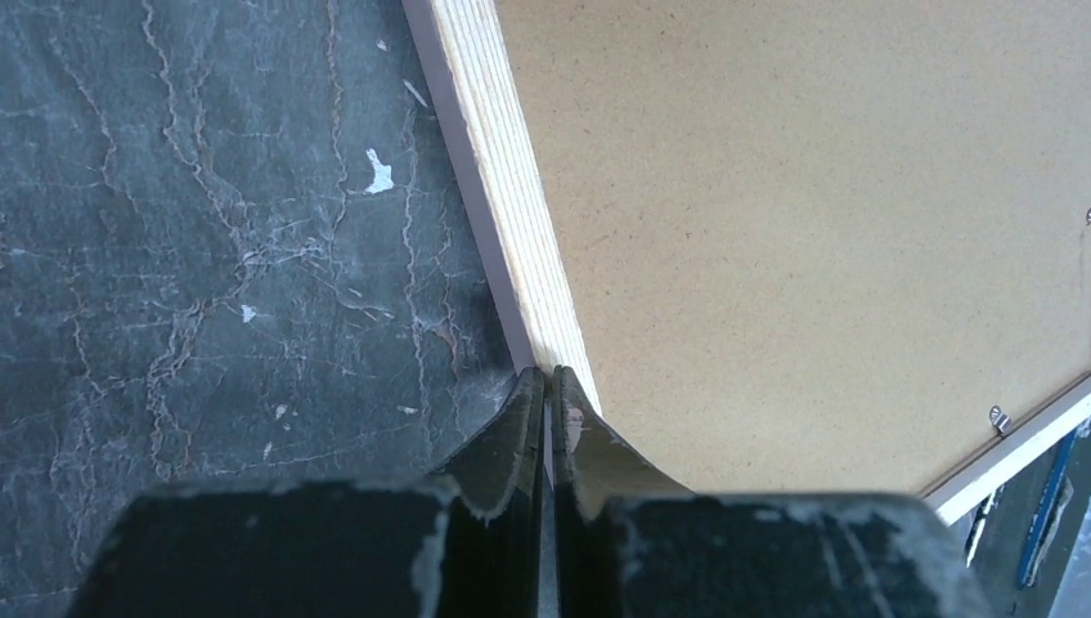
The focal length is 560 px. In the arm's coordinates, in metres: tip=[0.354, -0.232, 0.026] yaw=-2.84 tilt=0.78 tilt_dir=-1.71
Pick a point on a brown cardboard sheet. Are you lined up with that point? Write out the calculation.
Brown cardboard sheet: pixel (816, 157)
Where the gripper would land if it went straight down: (525, 364)
Offset right in the picture ≈ 0.109 m
Offset up in the picture ≈ 0.062 m
Picture right, in the arm's axes = (cos(yaw), sin(yaw)) = (cos(-2.84), sin(-2.84)) = (-0.955, -0.297)
Picture up, in the arm's axes = (-sin(yaw), cos(yaw)) = (0.297, -0.955)
Move = offset right · picture right + offset up · picture up = 0.109 · (-0.955, -0.297) + 0.062 · (0.297, -0.955) = (-0.086, -0.092) m
New position = tip + move = (0.354, -0.232) + (-0.086, -0.092) = (0.268, -0.324) m
Distance to move = √((-0.086)² + (-0.092)²) = 0.126 m
Lined up (within 0.02 m)? 0.126 ≥ 0.02, so no
